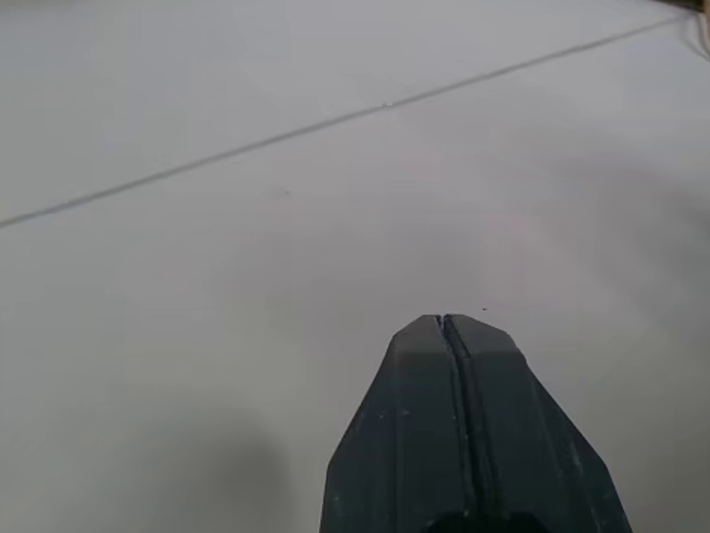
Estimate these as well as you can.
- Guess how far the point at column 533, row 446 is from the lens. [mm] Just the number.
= 62
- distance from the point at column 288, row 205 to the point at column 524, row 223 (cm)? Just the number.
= 7.5
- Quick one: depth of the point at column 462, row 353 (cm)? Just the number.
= 7.5
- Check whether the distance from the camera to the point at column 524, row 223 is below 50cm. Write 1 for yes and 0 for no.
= 1
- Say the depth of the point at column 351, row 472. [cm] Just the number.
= 6.5
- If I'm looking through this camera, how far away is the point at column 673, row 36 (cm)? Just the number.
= 34.0
